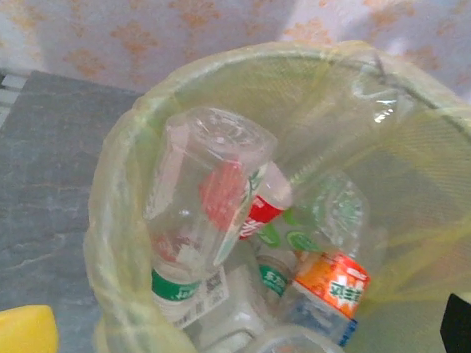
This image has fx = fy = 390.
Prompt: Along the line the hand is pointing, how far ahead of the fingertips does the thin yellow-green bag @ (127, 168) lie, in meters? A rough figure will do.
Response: 0.11 meters

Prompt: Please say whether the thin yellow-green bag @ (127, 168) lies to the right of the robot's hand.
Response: no

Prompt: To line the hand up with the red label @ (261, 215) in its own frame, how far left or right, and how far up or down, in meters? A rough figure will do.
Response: right 0.01 meters; down 0.09 meters

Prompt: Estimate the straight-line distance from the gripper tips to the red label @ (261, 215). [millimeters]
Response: 205 millimeters

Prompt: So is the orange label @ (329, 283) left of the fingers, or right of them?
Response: right

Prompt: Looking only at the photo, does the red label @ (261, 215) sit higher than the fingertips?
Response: yes

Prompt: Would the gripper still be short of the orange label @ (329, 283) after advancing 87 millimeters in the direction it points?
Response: yes

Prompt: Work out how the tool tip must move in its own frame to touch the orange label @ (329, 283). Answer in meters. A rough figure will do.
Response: right 0.07 meters; down 0.16 meters; forward 0.19 meters

